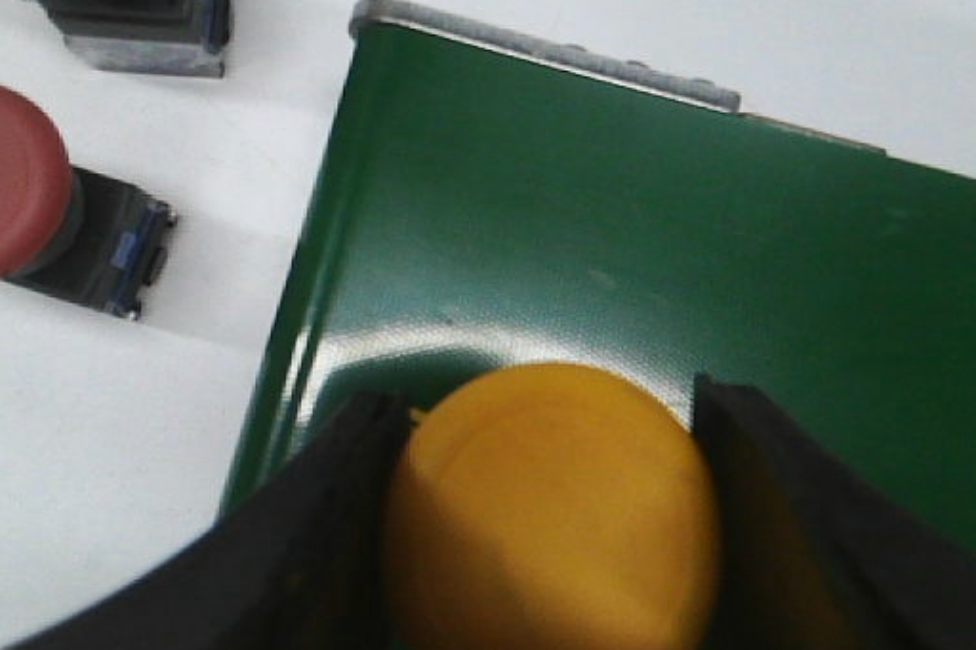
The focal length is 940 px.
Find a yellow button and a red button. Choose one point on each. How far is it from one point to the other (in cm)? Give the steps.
Yellow button: at (551, 523), depth ≈ 10.2 cm
Red button: at (0, 155), depth ≈ 16.8 cm
Offset across the image ≈ 10.8 cm
Depth offset = 16.8 − 10.2 = 6.6 cm
Distance = √(offset across the image² + depth offset²) = √(10.8² + 6.6²) = 12.7 cm
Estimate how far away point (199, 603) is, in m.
0.067
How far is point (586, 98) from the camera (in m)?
0.189
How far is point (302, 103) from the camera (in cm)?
25.4
